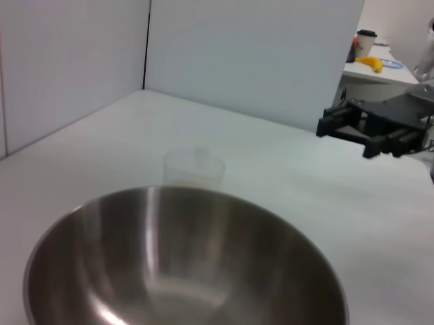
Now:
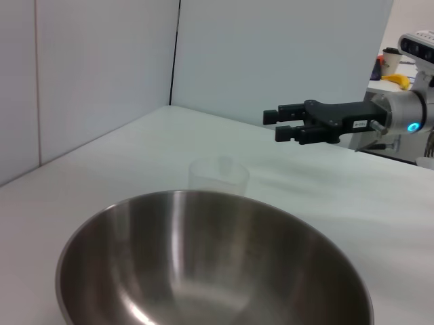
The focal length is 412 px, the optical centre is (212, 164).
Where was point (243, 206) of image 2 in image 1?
[219, 201]
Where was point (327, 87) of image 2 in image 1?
[303, 73]
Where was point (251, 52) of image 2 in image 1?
[226, 36]
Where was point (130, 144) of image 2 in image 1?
[102, 132]
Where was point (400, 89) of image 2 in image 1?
[373, 72]
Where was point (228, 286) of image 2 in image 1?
[205, 283]
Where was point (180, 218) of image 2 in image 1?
[154, 214]
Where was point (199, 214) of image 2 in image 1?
[174, 210]
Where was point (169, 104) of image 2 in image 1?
[143, 88]
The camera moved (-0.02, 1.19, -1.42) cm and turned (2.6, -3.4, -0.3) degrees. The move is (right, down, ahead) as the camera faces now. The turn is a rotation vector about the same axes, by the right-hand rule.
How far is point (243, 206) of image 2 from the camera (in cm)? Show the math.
Match in image 1: (219, 201)
Lens distortion: small
Without the rotation = (219, 201) rotated by (-2.6, 3.4, 0.3) degrees = (243, 220)
Disparity in y = 220 - 206 = 14 px
Pixels from centre = 220 - 164 = 56 px
Depth = (focal length · move down - pixels from centre · move ahead) / disparity = (412 · 1.19 - 56 · (-1.42)) / 14 = (490.28 - (-79.52)) / 14 = 569.8 / 14 = 40.7 cm
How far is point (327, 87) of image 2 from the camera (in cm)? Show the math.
Match in image 1: (303, 73)
Lens distortion: small
Without the rotation = (303, 73) rotated by (-2.6, 3.4, 0.3) degrees = (329, 92)
Disparity in y = 92 - 87 = 5 px, too small to triangulate
Depth by eye ≈ 81.3 cm
